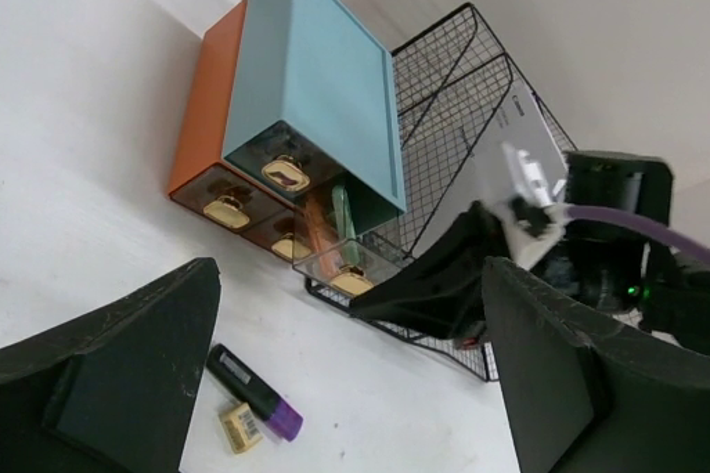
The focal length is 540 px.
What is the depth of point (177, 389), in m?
0.118
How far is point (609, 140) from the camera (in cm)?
92.2
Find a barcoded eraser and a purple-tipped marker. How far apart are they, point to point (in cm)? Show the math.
Barcoded eraser: pixel (240, 423), depth ≈ 42.5 cm
Purple-tipped marker: pixel (233, 374), depth ≈ 43.9 cm
Difference across the image ≈ 3.6 cm
Depth difference = 43.9 - 42.5 = 1.4 cm
Straight-line distance = √(difference across the image² + depth difference²) = √(3.6² + 1.4²) = 3.9 cm
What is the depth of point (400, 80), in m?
0.792
